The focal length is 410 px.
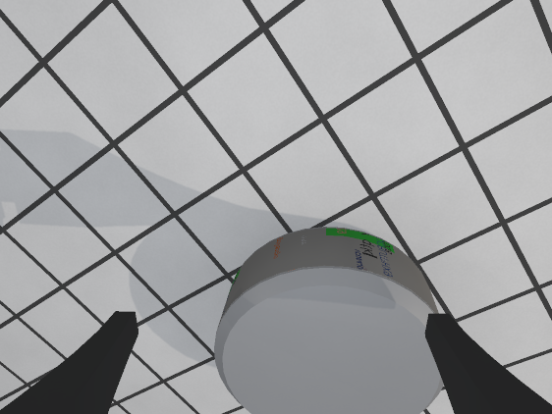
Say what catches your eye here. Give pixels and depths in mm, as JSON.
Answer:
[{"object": "can", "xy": [328, 336], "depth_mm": 138}]

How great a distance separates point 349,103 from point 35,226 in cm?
13.7

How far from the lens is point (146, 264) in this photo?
0.176 metres

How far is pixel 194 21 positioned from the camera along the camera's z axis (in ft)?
0.432

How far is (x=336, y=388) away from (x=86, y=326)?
122 millimetres

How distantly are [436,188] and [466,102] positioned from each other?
0.102 ft

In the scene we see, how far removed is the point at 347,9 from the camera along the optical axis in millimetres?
126

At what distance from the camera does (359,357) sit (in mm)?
141

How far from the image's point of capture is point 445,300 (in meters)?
0.169

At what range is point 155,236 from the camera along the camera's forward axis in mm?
170

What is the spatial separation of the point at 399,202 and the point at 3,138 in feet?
0.495

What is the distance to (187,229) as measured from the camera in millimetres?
167

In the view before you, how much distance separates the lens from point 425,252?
6.31 inches

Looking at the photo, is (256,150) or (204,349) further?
(204,349)

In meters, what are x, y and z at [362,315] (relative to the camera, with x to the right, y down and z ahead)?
(0.028, 0.035, 0.133)

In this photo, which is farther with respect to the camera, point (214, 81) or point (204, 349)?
point (204, 349)

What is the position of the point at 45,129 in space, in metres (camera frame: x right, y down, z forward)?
(-0.085, -0.029, 0.154)
